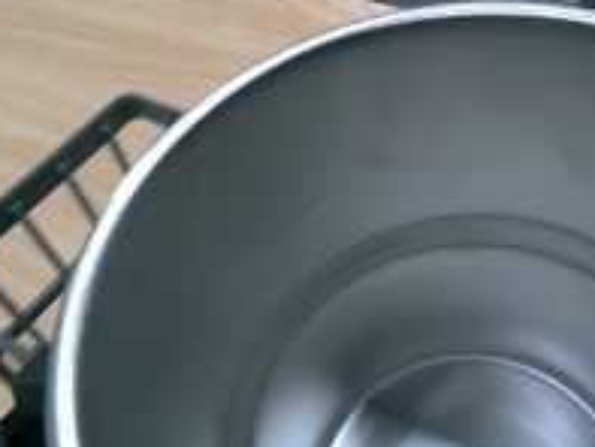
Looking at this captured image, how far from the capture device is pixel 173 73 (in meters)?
0.422

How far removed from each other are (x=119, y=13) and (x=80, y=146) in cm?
27.9

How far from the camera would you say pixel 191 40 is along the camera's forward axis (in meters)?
0.442

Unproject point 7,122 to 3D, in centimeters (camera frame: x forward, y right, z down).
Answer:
(41.3, -16.4, -5.8)

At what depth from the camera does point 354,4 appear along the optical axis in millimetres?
445

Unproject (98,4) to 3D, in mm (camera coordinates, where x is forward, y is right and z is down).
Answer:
(486, -134, -151)

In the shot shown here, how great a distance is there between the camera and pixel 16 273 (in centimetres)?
33.5

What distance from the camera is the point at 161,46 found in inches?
17.45

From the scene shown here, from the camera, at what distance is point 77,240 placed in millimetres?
343

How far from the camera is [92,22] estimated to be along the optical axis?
0.472 meters

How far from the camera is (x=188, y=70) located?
42.1 cm

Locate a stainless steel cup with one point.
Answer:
(527, 321)
